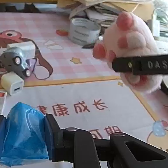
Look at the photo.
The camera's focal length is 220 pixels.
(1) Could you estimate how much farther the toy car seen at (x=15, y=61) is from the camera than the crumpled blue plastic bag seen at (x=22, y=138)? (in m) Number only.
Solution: 0.215
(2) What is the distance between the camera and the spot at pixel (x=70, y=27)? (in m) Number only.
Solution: 0.544
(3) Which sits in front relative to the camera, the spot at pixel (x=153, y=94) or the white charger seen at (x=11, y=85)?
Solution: white charger seen at (x=11, y=85)
